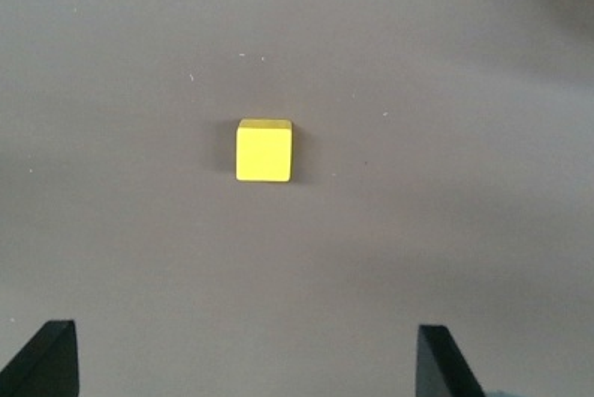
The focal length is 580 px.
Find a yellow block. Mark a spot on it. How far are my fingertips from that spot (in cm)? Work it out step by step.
Where the fingertips would meet: pixel (252, 339), depth: about 16.4 cm
Yellow block: pixel (265, 140), depth: about 52.8 cm
Ahead = object depth - fingertip depth = 52.8 - 16.4 = 36.4 cm
Right of the fingertips: about -1.2 cm
Down from the fingertips: about -4.9 cm
Distance = sqrt(ahead^2 + right^2 + down^2) = sqrt(36.4^2 + (-1.2)^2 + (-4.9)^2) = 36.7 cm
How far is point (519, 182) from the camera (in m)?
0.58
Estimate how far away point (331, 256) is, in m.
0.60
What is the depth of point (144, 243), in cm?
60.3
